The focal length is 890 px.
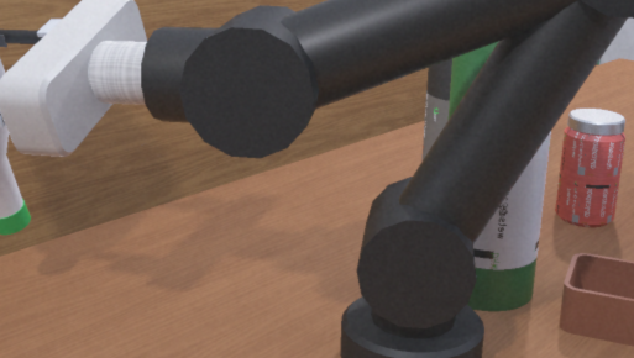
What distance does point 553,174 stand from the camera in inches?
43.92

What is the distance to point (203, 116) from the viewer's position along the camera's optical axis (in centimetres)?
55.8

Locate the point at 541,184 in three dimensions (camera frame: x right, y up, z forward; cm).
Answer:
(19.1, -0.5, 74.9)

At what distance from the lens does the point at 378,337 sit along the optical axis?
0.66 meters

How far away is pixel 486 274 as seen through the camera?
0.76 m

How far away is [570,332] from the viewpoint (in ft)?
2.41

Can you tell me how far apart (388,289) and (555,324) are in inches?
7.86

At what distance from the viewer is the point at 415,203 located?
2.065ft

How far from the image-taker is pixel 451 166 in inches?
24.11

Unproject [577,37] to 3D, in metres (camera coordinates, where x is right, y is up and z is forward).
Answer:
(0.168, 0.091, 0.567)

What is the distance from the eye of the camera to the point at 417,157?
116.7 cm

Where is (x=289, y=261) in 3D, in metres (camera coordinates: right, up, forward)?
(-0.026, -0.078, 0.858)

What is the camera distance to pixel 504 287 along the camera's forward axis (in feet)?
2.50
